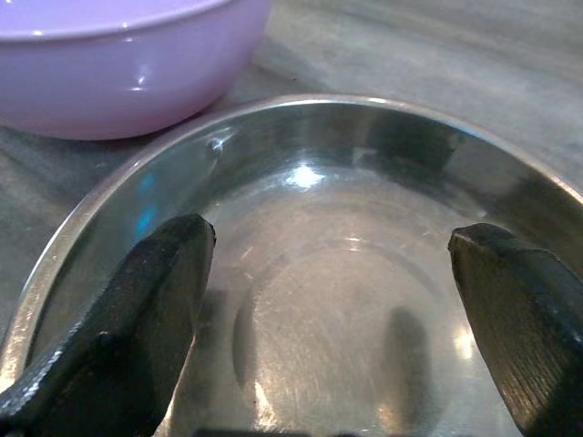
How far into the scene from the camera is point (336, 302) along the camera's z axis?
0.122 meters

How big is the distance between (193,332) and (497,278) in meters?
0.070

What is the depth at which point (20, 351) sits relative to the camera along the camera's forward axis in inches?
2.95

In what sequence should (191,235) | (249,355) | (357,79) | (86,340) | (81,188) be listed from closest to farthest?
(86,340), (191,235), (249,355), (81,188), (357,79)

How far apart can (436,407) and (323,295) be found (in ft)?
0.149

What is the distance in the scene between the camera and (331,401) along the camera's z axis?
105mm

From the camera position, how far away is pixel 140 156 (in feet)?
0.354

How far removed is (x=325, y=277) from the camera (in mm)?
127

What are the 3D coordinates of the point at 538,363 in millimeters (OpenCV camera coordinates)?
(42, 26, 63)

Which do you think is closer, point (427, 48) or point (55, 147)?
point (55, 147)

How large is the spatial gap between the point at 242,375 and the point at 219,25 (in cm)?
10.8

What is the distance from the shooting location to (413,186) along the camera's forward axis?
0.457ft

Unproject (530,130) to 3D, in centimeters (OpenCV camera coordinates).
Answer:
(11.3, -3.9, 17.4)

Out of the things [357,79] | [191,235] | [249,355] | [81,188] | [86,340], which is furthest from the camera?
[357,79]

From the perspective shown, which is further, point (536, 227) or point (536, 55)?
point (536, 55)

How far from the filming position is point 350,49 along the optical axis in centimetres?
20.7

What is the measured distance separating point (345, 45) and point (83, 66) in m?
0.149

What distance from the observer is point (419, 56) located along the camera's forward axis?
20.7 cm

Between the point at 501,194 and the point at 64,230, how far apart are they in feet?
0.440

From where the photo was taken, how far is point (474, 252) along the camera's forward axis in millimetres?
88

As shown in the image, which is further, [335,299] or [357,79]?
[357,79]

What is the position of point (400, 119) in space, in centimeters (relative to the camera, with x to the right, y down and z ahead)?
(3.8, -3.3, 13.0)

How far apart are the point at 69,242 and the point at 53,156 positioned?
0.073m
